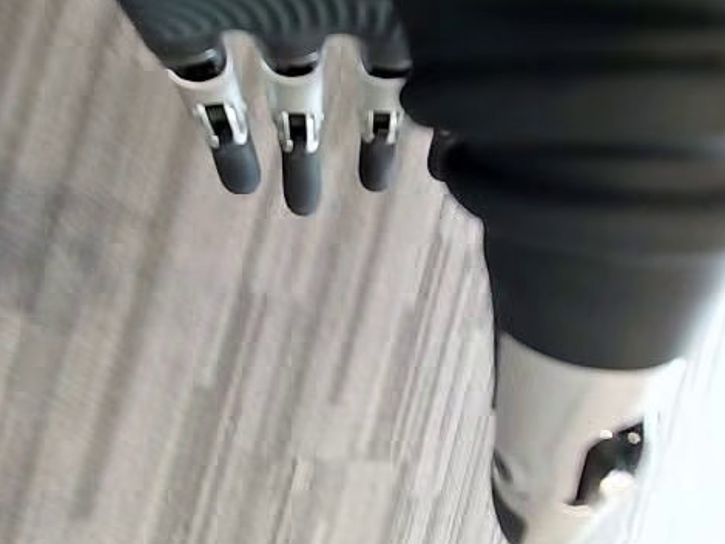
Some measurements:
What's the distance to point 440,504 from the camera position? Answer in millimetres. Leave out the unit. 900
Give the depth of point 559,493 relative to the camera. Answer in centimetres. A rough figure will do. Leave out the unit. 8
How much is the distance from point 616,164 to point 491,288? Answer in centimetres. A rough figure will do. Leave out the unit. 3
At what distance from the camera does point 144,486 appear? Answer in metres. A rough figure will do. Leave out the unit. 0.59
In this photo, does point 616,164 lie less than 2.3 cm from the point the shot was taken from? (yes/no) no
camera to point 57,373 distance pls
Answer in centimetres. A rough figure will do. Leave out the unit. 52
